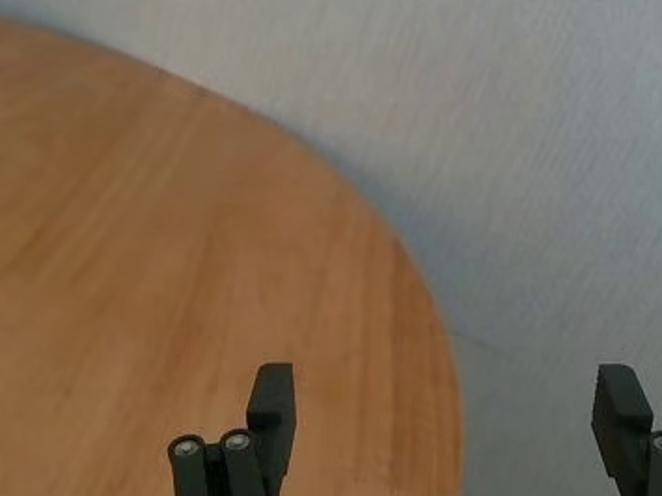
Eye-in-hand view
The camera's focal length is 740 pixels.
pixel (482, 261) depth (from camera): 58.7cm
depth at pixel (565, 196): 53.8cm
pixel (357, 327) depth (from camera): 40.7cm
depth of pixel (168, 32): 58.7cm
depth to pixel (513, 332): 60.8cm
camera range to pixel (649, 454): 13.7cm
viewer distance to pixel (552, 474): 66.2cm
